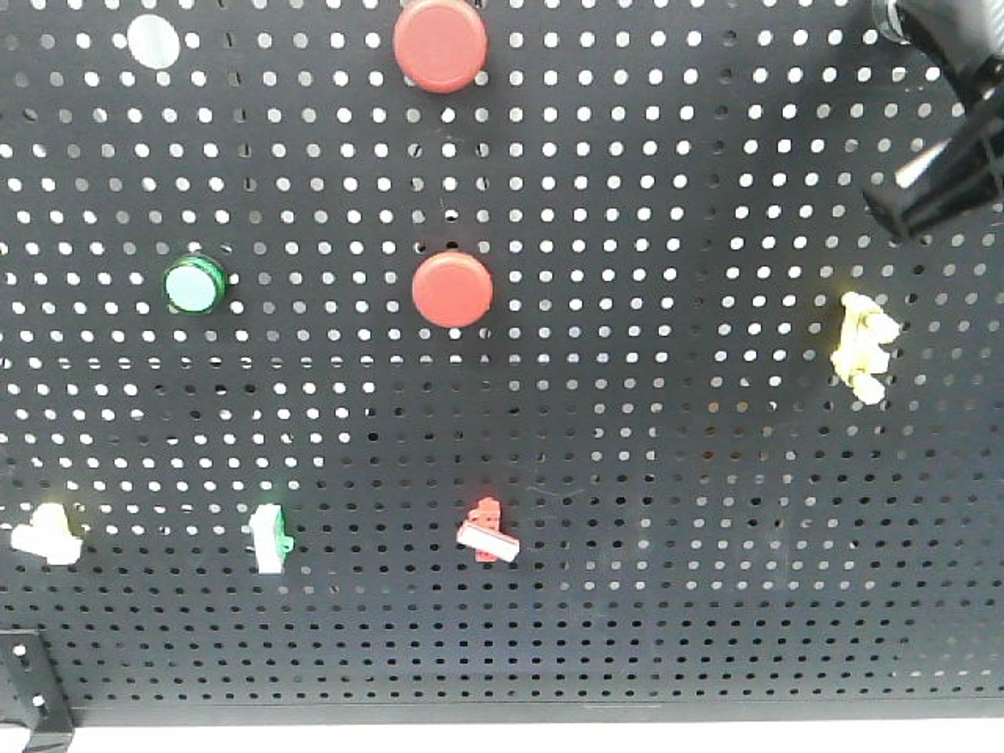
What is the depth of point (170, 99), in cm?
35.2
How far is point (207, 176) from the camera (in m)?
0.368
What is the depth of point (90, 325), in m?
0.400
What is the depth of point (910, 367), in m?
0.420
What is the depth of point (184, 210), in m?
0.375
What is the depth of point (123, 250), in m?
0.384
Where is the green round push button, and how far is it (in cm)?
(193, 284), 37.8 cm
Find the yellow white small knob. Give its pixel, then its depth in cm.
(49, 535), 44.8 cm
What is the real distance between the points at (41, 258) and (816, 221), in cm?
38.6
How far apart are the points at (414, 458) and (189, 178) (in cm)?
18.7
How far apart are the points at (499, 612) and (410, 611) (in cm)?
5.7
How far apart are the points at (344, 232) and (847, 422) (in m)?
0.295
